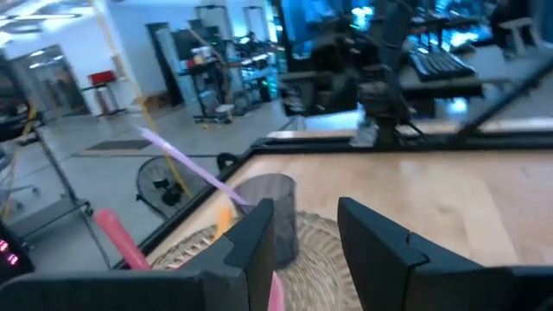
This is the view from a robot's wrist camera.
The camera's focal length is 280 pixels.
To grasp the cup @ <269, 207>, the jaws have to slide left.
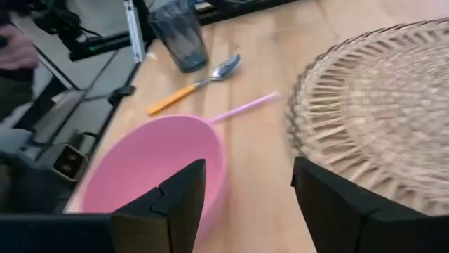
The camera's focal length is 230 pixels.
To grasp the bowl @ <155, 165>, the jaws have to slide left.
